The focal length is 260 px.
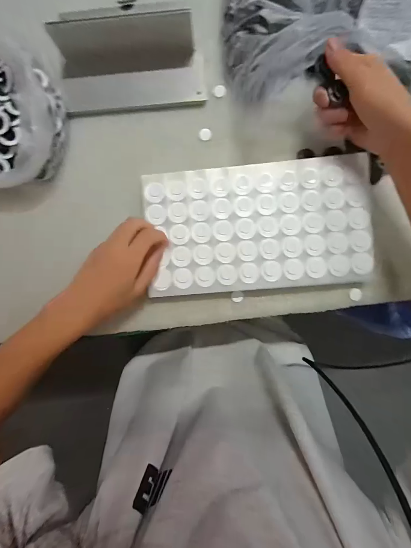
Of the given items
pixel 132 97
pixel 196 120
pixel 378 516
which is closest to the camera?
pixel 378 516

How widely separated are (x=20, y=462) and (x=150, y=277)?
230 millimetres

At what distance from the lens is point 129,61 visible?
13.62 inches

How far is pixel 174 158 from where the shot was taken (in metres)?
0.39

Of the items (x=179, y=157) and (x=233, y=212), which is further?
(x=179, y=157)

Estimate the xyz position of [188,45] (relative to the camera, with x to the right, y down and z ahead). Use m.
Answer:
(-0.022, -0.298, 0.339)

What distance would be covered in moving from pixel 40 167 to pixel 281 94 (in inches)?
12.52

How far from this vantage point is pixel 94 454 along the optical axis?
1.347 ft

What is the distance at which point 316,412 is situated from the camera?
404 millimetres

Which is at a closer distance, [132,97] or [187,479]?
[187,479]

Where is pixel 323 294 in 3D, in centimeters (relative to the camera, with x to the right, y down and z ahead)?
(16.4, 2.8, 36.2)

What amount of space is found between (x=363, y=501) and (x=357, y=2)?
0.55 m

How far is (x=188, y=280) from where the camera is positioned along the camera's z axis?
0.34 m

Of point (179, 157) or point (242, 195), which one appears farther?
point (179, 157)

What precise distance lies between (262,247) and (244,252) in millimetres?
25

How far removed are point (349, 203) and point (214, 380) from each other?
34.8 centimetres

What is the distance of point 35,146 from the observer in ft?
1.05

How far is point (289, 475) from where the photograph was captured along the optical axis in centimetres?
25.3

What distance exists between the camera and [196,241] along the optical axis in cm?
34.3

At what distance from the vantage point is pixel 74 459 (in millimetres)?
392

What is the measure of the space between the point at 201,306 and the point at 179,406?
0.16m

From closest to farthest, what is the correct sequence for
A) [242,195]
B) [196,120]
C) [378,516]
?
[378,516]
[242,195]
[196,120]

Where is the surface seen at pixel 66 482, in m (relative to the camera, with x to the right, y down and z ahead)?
(-0.199, 0.299, 0.373)
